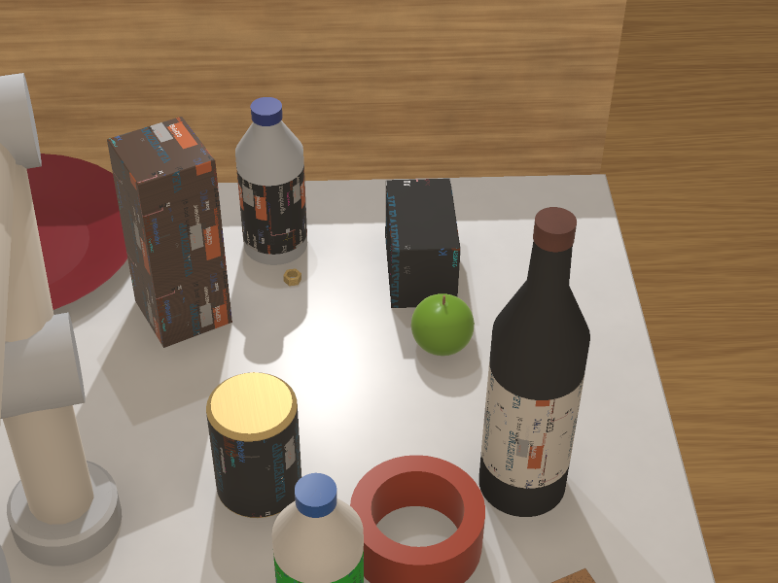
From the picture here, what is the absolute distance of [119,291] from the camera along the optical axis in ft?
4.276

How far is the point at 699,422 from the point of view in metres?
2.387

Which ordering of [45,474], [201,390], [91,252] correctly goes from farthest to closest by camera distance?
[91,252]
[201,390]
[45,474]

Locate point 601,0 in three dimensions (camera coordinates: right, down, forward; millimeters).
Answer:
(225, -308, 1368)

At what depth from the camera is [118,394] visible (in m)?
1.203

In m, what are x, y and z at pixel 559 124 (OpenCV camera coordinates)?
(0.195, -0.191, 1.478)

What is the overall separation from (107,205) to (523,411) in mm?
577

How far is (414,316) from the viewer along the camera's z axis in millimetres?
1223

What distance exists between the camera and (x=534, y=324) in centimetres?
96.7

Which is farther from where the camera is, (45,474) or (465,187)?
(465,187)

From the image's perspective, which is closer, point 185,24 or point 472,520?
point 472,520

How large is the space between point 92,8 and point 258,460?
564 millimetres

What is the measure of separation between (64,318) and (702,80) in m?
2.513

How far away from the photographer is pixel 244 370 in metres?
1.226

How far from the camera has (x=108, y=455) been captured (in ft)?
3.775

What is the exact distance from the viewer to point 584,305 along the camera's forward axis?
50.96 inches

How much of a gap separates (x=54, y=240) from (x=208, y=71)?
247mm
